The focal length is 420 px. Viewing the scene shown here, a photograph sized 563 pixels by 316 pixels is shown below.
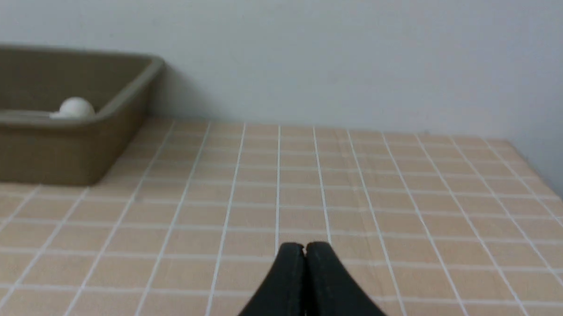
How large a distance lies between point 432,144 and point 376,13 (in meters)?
0.189

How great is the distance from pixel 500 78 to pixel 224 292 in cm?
45.8

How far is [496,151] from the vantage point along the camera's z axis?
0.567 meters

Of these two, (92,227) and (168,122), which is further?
(168,122)

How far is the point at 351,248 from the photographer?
0.372 meters

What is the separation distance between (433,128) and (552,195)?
0.176m

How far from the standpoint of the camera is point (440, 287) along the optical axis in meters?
0.336

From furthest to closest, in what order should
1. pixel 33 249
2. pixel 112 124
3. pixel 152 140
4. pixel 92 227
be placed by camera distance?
pixel 152 140
pixel 112 124
pixel 92 227
pixel 33 249

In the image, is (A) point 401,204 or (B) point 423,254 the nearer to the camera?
(B) point 423,254

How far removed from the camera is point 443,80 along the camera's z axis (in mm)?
564

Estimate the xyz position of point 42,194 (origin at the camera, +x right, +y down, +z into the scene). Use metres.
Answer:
(-0.232, 0.036, 0.419)

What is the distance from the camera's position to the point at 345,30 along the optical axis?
21.15 inches

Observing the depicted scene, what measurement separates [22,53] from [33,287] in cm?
35.2

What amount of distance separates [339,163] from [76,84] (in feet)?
1.161

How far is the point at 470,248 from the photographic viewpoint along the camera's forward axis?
381mm

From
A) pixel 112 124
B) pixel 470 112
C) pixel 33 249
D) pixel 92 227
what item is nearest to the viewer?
pixel 33 249

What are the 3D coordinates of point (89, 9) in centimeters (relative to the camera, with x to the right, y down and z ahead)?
(-23.9, -18.5, 53.9)

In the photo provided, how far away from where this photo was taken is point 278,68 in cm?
56.4

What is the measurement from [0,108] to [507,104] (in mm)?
678

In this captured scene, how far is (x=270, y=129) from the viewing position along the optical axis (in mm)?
587

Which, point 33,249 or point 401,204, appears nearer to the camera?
point 33,249

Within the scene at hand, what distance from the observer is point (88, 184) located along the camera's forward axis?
0.431m

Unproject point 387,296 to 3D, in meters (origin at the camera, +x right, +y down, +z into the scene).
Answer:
(0.082, 0.107, 0.325)
